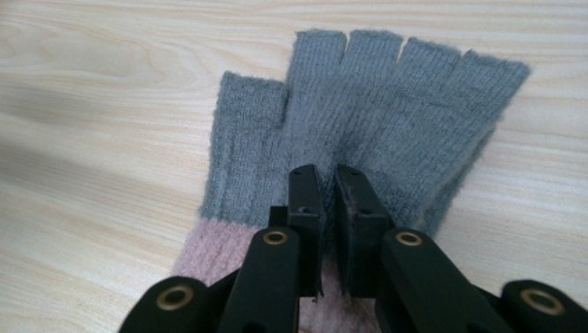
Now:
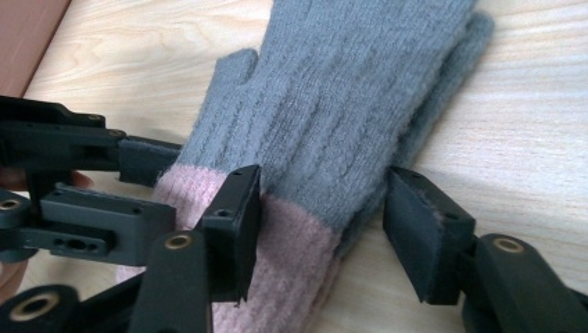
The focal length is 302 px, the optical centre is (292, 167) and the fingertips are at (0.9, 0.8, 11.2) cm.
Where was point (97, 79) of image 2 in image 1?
[51, 83]
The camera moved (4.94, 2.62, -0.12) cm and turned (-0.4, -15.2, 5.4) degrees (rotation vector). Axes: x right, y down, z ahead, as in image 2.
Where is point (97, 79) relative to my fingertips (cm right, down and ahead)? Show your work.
Same point in image 1: (51, 83)
Lens distortion: small
Corrected for the turn = (51, 83) rotated by (0.4, 15.2, -5.4) degrees = (156, 110)
Disparity in x = 156 − 97 = 59 px
Pixels from centre = 156 − 292 = -136 px
Depth = (focal length × move right − pixels from centre × move ahead) ÷ disparity = (302 × 4.94 − (-136) × (-0.12)) ÷ 59 = (1491.88 − 16.32) ÷ 59 = 1475.56 ÷ 59 = 25.0 cm
Right of the camera ≈ -16.4 cm
Down from the camera ≈ -7.3 cm
From the fingertips = (right, down, depth) − fingertips = (-16.4, -7.3, 25.0) − (0.9, 0.8, 11.2) = (-17.3, -8.1, 13.8) cm
Is that point where the fingertips would close? no
